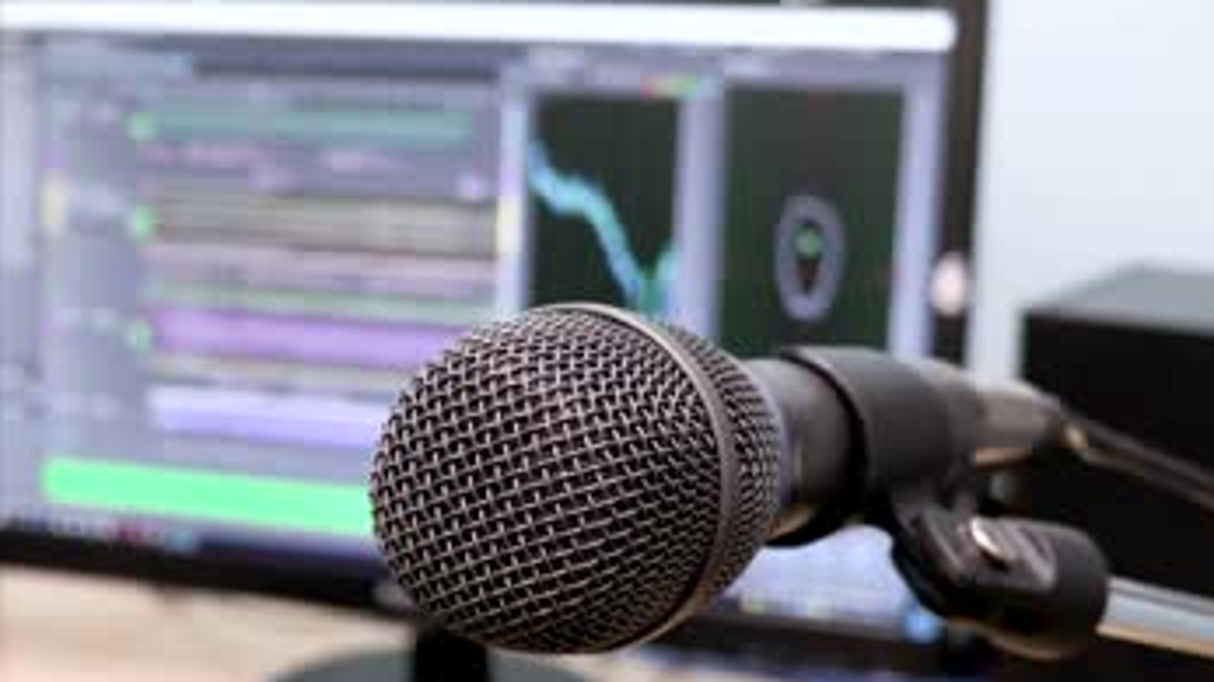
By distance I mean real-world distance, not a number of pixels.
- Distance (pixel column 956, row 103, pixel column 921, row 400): 193 millimeters.
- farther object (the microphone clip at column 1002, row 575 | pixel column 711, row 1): Pixel column 711, row 1.
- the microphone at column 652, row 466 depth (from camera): 430 millimeters.
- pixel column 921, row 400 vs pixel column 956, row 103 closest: Pixel column 921, row 400.
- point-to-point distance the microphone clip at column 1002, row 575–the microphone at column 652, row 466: 72 millimeters.
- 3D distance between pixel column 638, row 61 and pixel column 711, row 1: 21 millimeters.
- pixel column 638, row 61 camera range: 670 millimeters.
